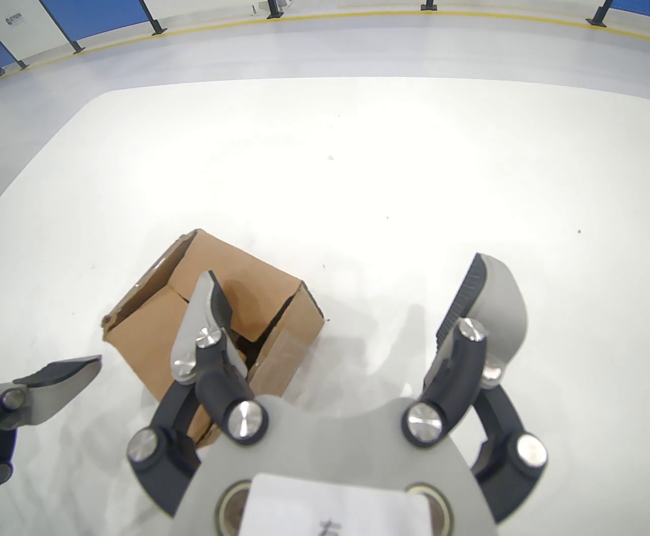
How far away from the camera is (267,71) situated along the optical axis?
1797 millimetres

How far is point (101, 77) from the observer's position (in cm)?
222.7

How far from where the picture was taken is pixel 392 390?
0.168m

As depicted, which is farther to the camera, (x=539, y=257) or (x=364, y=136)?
(x=364, y=136)

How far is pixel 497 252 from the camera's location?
20.9 cm

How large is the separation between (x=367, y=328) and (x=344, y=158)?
19.3 cm

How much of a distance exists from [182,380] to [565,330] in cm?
24.1

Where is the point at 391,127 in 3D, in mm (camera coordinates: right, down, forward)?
(76, -164, 298)

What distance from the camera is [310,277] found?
0.214 metres

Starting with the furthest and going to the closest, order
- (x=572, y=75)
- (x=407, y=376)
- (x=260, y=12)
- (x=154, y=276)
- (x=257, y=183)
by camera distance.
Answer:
(x=260, y=12) → (x=572, y=75) → (x=257, y=183) → (x=407, y=376) → (x=154, y=276)

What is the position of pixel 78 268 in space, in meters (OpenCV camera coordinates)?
(-0.270, 0.008, 0.245)

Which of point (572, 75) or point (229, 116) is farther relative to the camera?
point (572, 75)

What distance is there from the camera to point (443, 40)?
173.7 cm

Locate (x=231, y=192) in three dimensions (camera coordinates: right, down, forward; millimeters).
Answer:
(-111, -77, 273)

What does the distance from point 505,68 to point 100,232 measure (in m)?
2.203

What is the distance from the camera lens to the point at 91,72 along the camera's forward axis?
2.352m

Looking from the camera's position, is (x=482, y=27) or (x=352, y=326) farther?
(x=482, y=27)

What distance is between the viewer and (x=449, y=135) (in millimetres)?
283

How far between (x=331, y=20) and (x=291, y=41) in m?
0.498

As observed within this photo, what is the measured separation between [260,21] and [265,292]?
3.328 meters

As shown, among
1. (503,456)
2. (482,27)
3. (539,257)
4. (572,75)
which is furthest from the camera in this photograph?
(482,27)

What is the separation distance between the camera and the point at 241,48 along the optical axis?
204.9 cm

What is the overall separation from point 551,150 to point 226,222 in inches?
14.15
